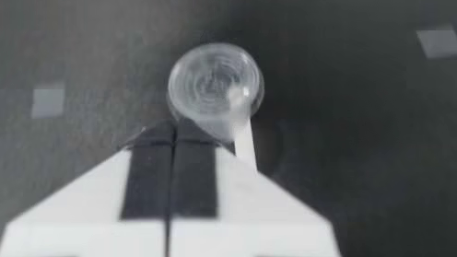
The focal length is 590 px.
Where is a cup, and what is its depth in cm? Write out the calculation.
Pixel: (215, 87)
Opposite edges: (174, 65), (257, 109)
Apparent span = √((257 - 174)² + (109 - 65)²) = 94 px
Physical span ≈ 4.6 cm
Depth = focal length · physical span / apparent span = 590 · 4.6 / 94 = 28.9 cm
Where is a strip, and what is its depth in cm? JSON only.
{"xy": [243, 143], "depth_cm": 29.6}
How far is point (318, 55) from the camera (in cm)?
32.0
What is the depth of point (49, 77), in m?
0.347
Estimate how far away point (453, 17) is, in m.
0.317
